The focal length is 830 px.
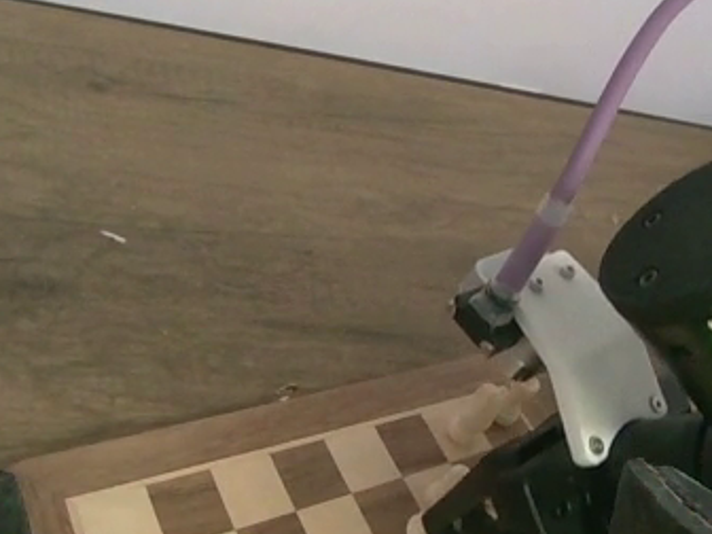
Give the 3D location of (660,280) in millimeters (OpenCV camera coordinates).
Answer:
(71, 3, 198)

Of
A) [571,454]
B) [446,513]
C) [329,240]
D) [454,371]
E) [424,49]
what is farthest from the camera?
[424,49]

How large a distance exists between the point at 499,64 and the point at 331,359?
453 millimetres

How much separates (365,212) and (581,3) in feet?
1.195

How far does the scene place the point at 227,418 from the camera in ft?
1.298

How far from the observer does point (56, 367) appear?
0.406m

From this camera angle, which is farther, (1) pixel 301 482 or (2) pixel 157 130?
(2) pixel 157 130

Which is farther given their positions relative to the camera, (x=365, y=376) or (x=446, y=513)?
(x=365, y=376)

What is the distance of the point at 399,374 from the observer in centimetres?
45.8

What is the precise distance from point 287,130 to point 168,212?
0.468 feet

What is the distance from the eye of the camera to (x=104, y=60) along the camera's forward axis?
59.2 centimetres

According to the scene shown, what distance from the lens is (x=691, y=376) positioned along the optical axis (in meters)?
0.203

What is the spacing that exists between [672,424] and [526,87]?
637 mm

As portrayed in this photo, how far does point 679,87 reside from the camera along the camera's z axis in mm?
915

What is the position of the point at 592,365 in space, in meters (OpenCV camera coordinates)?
(0.079, 0.033, 0.284)

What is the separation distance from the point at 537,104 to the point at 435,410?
0.442 metres

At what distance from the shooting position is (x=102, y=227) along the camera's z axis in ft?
1.575

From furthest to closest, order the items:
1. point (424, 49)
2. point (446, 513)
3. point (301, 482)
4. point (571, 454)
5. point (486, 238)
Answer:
point (424, 49), point (486, 238), point (301, 482), point (446, 513), point (571, 454)

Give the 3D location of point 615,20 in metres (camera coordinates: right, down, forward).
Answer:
(0.257, -0.245, 0.818)

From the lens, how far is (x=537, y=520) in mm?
262

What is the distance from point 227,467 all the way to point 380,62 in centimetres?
49.9

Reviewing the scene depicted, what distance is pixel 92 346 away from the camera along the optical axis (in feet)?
1.385

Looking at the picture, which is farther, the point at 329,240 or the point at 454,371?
the point at 329,240
